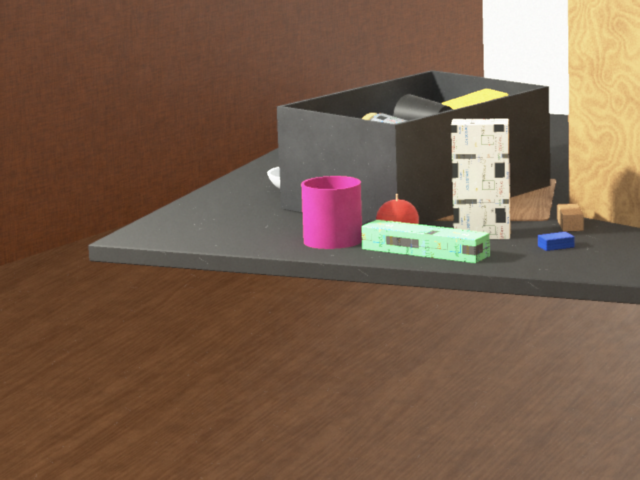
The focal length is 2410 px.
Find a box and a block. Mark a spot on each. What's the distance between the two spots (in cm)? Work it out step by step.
Box: pixel (481, 176), depth ≈ 369.5 cm
Block: pixel (556, 241), depth ≈ 363.9 cm
Difference in the image plane ≈ 14.8 cm
Depth difference = 369.5 − 363.9 = 5.6 cm
Distance = √(difference in the image plane² + depth difference²) = √(14.8² + 5.6²) = 15.8 cm
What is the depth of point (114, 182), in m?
7.68
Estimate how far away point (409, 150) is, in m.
3.77
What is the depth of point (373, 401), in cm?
591.5
